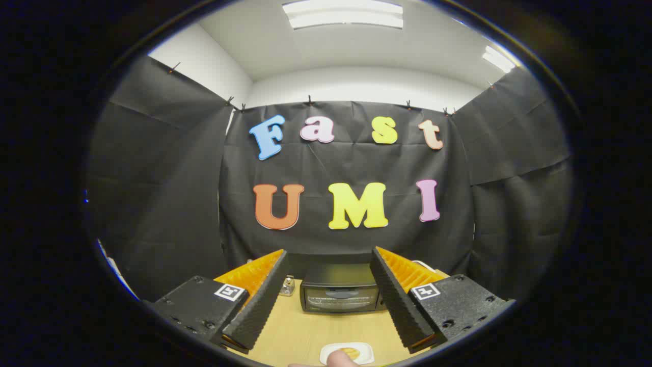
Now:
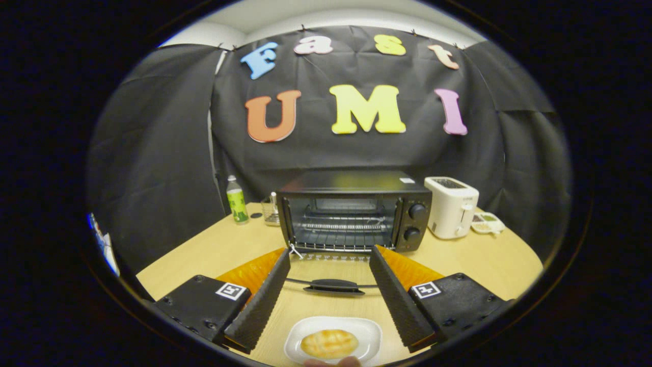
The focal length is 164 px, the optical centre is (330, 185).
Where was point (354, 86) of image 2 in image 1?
[349, 185]
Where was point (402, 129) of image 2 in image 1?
[385, 224]
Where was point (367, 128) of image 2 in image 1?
[356, 225]
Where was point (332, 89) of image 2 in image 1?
[330, 187]
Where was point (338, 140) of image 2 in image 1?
[333, 234]
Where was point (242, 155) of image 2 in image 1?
[250, 236]
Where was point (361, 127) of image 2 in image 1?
[352, 223]
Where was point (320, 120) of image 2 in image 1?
[319, 216]
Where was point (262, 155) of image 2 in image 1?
[268, 239]
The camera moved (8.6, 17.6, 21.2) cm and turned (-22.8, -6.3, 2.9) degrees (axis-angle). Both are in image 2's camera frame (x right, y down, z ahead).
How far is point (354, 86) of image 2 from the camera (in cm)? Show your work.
In image 1: (349, 185)
Lens distortion: too large to triangulate
Estimated depth ≈ 66.7 cm
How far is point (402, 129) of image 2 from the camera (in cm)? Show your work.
In image 1: (385, 224)
Lens distortion: too large to triangulate
Estimated depth ≈ 67.5 cm
